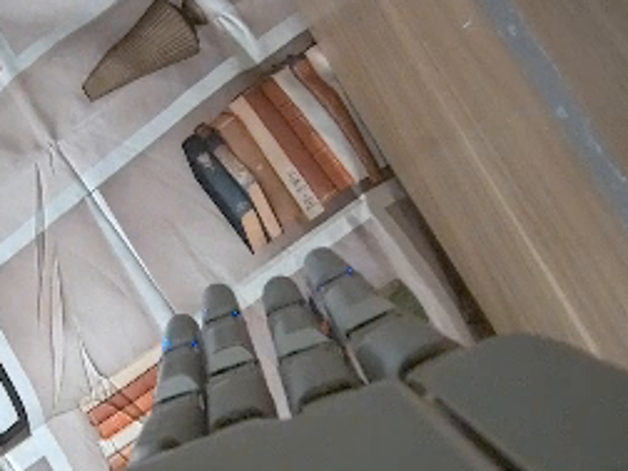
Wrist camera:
The spot at pixel x=51, y=200 and the spot at pixel x=579, y=228 differ in depth, and the closer of them is the spot at pixel x=579, y=228.
distance from the spot at pixel x=237, y=275 to the spot at pixel x=51, y=200 is roughly 20 centimeters
With the spot at pixel x=362, y=33 set to zero depth, the spot at pixel x=61, y=103 sits at 9 centimeters.
In the real scene, the spot at pixel x=61, y=103 and the spot at pixel x=579, y=228 are separated by 44 centimeters, point to point.
The spot at pixel x=103, y=412 appears at a camera distance of 46 centimeters.
The camera depth at the spot at pixel x=213, y=133 is 51 centimeters.
Straight-line distance, the spot at pixel x=103, y=412 to the spot at pixel x=213, y=133: 26 centimeters.
The distance between the lens and the spot at pixel x=237, y=275 is 49 centimeters.
